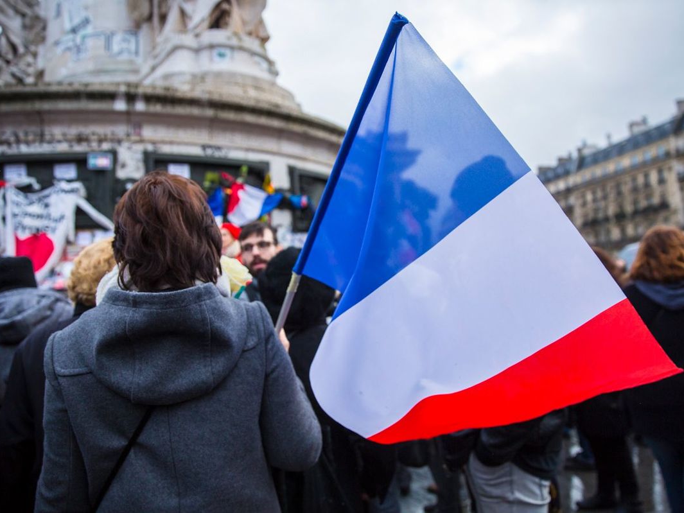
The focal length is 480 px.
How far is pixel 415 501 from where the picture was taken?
3.75 meters

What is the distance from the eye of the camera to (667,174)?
55.1 m

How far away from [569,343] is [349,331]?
72 cm

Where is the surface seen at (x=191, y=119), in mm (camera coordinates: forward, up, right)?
(6669, 1906, -2084)

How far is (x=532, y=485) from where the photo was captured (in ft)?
7.67

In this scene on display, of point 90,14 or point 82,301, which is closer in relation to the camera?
point 82,301

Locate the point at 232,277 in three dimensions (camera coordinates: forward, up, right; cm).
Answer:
(192, -8, -44)

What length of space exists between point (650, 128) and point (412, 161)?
236 ft

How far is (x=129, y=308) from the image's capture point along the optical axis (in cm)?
126

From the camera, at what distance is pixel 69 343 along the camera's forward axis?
4.30 feet

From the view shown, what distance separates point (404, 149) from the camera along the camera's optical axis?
168 cm

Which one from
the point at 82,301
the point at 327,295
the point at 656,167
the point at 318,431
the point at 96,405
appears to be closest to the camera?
the point at 96,405

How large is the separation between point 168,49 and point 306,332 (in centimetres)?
731

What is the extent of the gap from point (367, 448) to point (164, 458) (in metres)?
1.18

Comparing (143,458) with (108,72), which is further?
(108,72)

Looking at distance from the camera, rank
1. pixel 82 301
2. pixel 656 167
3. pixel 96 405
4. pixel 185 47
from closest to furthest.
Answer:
pixel 96 405 → pixel 82 301 → pixel 185 47 → pixel 656 167

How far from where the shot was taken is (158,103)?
21.0 feet

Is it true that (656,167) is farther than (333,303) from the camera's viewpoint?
Yes

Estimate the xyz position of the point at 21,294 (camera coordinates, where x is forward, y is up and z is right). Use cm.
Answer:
(264, -21, -176)

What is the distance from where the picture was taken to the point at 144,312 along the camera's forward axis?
1246 mm

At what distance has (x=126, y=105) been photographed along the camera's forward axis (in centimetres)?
629

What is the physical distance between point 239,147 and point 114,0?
180 inches

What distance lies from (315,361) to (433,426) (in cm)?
45
